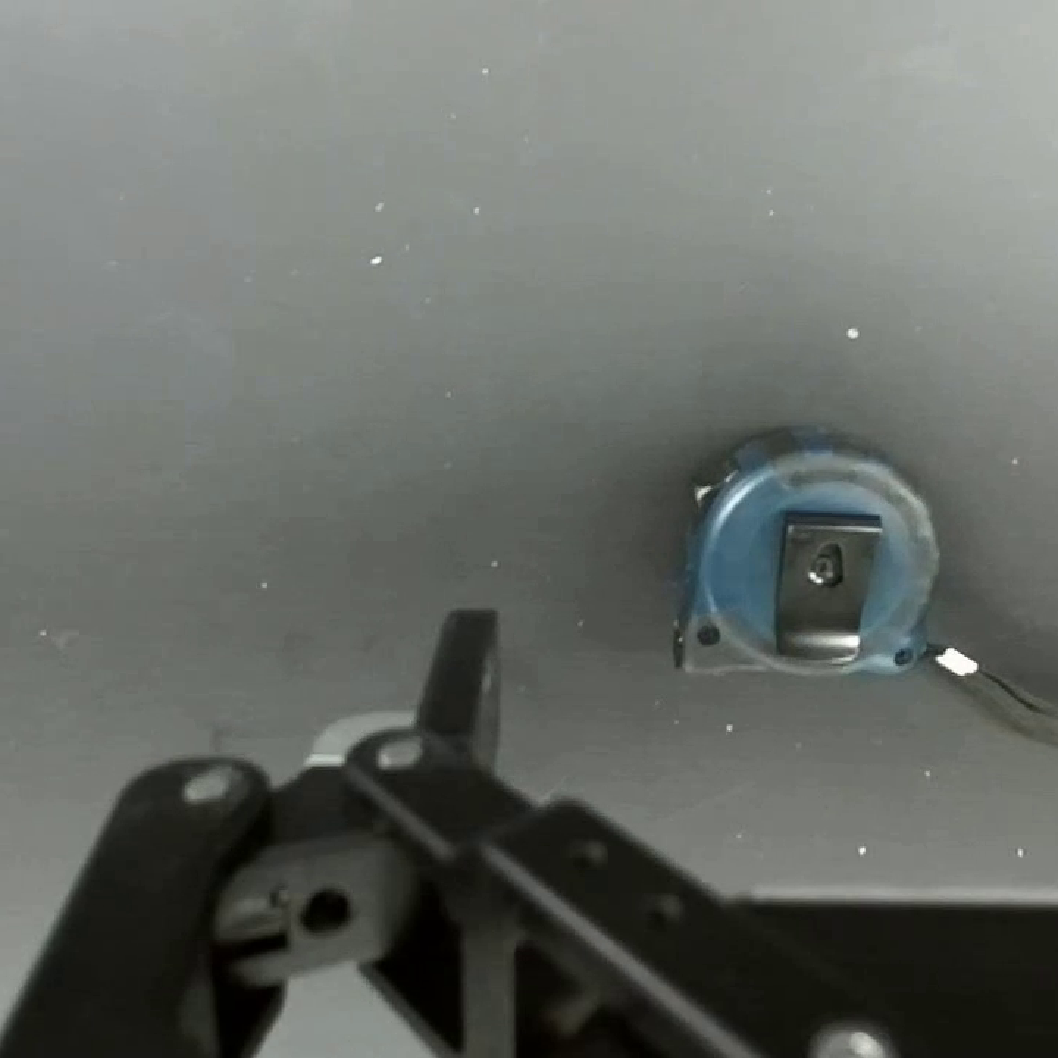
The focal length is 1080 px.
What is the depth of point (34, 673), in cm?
31.4
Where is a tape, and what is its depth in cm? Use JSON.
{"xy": [745, 556], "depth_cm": 26.0}
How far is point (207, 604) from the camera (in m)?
0.304
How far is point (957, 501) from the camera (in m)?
0.282
